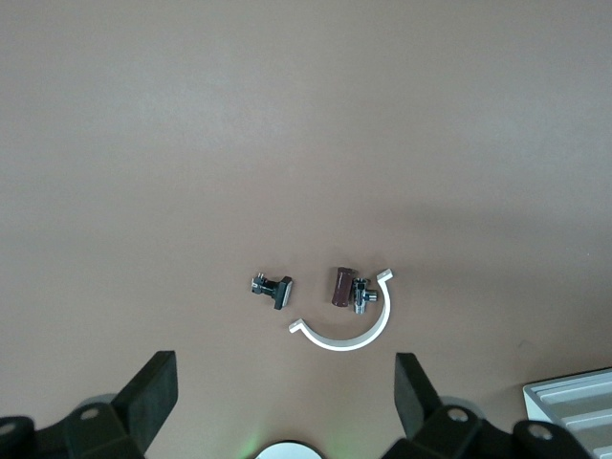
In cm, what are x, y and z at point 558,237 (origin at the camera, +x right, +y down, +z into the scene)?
(40.9, 0.7, 60.1)

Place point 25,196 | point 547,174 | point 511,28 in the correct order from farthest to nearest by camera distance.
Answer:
point 25,196
point 547,174
point 511,28

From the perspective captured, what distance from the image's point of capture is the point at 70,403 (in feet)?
2.332

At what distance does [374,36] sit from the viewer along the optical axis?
55.1 centimetres

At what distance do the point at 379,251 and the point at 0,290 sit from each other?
683mm

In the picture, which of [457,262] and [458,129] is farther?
[457,262]

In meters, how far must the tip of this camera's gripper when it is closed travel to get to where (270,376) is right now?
0.555

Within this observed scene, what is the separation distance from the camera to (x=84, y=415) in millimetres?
105

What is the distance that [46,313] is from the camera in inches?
26.50

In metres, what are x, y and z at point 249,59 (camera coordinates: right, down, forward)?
(-0.092, -0.267, 0.566)

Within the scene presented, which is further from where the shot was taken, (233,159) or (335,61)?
(233,159)

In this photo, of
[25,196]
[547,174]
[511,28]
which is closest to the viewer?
[511,28]

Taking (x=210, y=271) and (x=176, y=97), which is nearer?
(x=176, y=97)

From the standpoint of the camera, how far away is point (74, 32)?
569 mm

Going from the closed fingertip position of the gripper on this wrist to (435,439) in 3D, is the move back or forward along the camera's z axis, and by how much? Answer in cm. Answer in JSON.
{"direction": "back", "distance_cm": 6.9}

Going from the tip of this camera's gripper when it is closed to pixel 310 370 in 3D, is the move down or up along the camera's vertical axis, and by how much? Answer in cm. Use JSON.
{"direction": "down", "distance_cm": 18.7}

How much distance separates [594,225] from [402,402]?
63.2 cm

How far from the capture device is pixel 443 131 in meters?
0.575

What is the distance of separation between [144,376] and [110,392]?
2.313ft

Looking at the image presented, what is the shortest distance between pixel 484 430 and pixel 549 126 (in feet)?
1.989

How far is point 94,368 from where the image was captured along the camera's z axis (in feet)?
2.273

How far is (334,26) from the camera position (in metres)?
0.551

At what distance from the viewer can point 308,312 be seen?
0.649 m

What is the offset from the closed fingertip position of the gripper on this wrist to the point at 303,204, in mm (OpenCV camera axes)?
(1, -111, 445)

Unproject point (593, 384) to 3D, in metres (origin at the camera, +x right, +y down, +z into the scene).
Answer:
(0.482, 0.257, 0.624)

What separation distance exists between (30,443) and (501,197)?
2.083 ft

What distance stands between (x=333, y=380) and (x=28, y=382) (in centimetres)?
58.5
